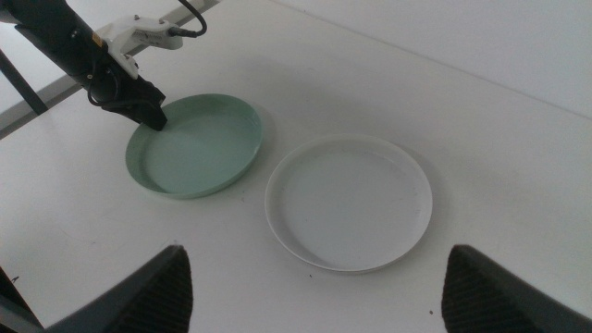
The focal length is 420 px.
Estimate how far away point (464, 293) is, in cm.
10.6
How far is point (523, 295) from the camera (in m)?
0.088
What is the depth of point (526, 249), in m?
0.432
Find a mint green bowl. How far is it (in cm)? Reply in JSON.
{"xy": [200, 143], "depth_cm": 58.4}
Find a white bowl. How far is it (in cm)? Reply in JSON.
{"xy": [350, 200], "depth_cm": 48.9}
